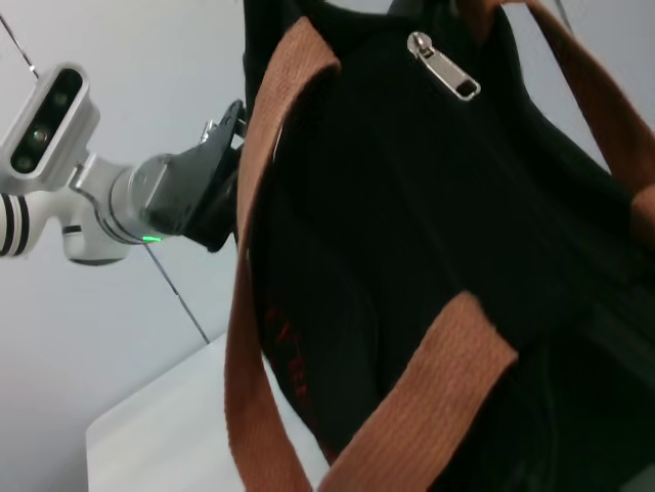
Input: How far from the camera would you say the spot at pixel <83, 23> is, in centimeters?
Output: 79.5 centimeters
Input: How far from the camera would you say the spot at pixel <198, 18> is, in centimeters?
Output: 85.5 centimeters
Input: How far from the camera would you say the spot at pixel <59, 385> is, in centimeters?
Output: 80.6 centimeters
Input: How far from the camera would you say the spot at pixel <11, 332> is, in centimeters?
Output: 77.7 centimeters
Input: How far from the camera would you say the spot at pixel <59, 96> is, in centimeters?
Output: 33.8 centimeters
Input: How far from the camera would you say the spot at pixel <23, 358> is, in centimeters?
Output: 78.5 centimeters
